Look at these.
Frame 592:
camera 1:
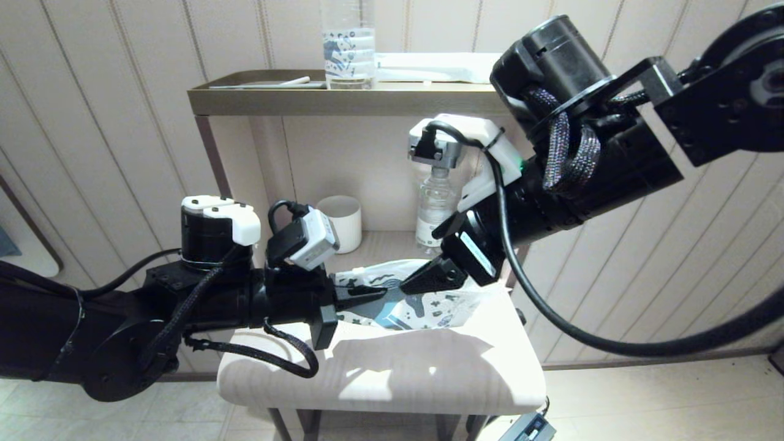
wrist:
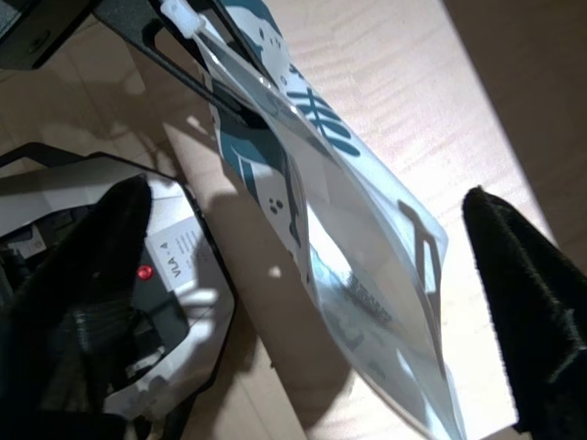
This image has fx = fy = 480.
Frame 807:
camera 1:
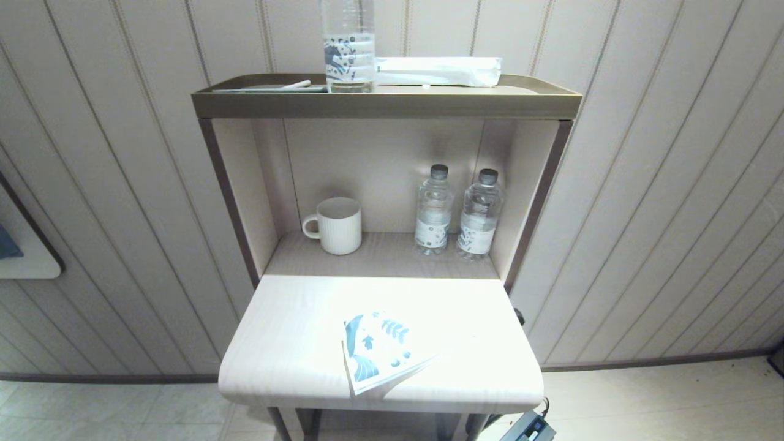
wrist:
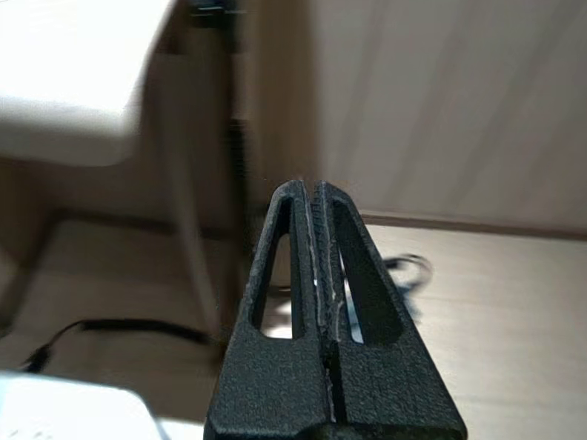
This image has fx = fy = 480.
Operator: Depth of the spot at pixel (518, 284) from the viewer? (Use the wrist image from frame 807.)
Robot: approximately 118.5 cm
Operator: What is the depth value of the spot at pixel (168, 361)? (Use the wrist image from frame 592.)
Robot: approximately 84.1 cm
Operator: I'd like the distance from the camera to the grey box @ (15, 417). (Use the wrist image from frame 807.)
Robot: approximately 65.7 cm
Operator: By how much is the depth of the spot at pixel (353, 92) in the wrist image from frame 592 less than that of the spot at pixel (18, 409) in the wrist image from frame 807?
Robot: 33.5 cm
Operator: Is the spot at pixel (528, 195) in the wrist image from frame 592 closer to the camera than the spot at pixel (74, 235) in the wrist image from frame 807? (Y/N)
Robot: Y
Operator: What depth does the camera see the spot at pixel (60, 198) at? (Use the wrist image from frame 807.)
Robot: approximately 115.8 cm
